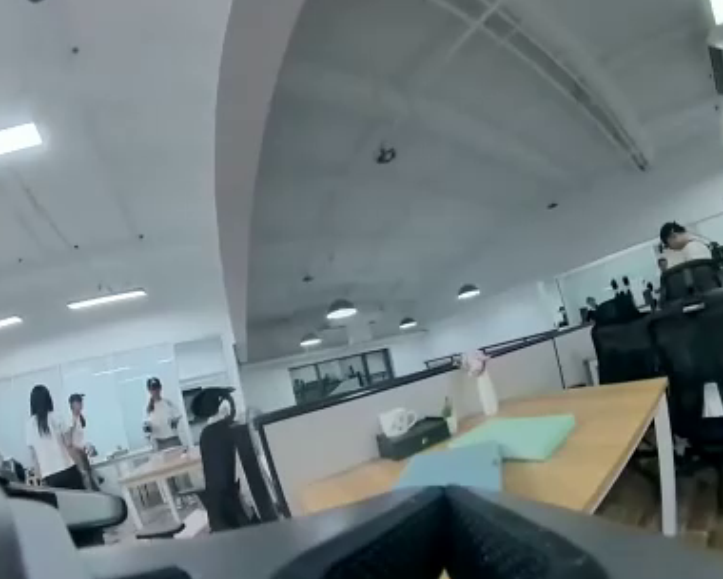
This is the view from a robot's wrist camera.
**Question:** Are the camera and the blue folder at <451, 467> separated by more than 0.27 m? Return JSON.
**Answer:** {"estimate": true}

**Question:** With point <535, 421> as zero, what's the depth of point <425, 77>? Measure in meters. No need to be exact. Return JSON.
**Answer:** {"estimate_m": 1.8}

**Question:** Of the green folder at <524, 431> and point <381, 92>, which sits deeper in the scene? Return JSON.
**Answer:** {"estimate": "point <381, 92>"}

